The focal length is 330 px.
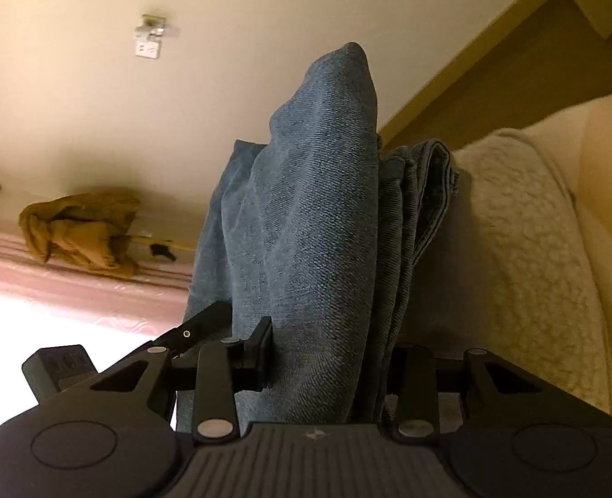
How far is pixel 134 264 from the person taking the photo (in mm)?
1695

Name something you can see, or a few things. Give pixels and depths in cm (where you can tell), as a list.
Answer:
- fleecy blanket (523, 240)
- tan garment (84, 231): 141.9 cm

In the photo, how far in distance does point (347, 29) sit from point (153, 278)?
157.2 cm

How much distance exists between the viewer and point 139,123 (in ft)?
4.203

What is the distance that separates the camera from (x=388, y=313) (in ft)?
0.338

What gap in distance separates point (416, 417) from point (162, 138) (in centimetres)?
157.1

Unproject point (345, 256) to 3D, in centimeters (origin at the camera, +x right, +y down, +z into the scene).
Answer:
(1.1, 0.2, 9.9)

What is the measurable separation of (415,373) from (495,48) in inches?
48.54

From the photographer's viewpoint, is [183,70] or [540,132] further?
[183,70]

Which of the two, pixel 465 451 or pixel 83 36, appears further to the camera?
pixel 83 36

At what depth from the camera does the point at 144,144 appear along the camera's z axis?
1399mm

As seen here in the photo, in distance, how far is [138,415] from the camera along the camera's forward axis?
5.7 centimetres

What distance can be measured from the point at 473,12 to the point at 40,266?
91.42 inches

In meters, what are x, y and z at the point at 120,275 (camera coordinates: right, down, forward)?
(-1.014, 0.141, 1.657)

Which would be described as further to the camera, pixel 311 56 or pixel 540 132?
pixel 311 56

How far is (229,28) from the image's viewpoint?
0.918 metres

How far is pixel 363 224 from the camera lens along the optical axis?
0.336 ft

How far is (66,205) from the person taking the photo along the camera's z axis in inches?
56.38
